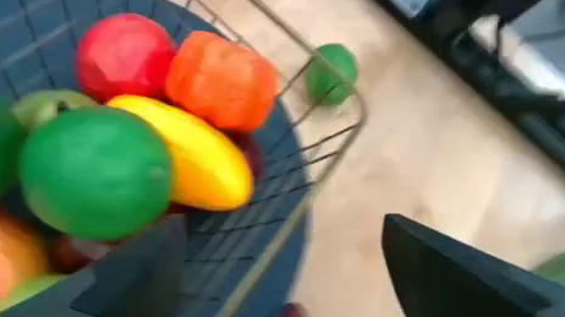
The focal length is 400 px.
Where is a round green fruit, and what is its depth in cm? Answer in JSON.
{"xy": [94, 154], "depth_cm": 17.4}
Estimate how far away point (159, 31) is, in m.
0.295
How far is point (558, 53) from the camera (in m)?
2.302
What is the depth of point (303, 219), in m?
0.366
